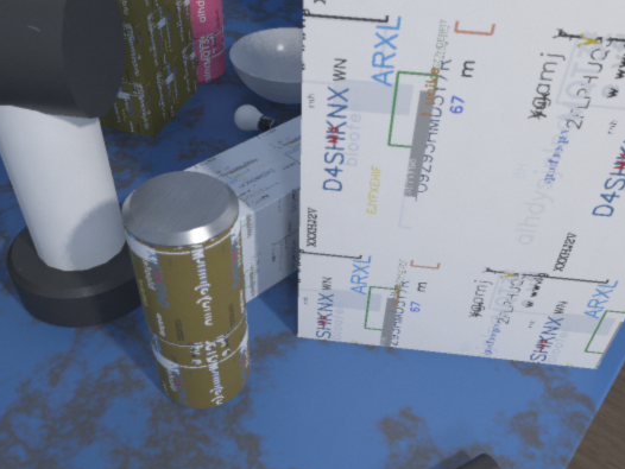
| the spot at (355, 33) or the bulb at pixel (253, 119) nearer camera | The spot at (355, 33) |
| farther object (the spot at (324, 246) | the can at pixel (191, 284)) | The spot at (324, 246) |
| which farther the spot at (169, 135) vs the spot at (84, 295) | The spot at (169, 135) |
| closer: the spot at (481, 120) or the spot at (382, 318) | The spot at (481, 120) |
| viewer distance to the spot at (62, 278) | 38.1cm |
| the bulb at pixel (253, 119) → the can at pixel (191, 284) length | 30.3cm |
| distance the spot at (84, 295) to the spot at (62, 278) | 1.9cm |
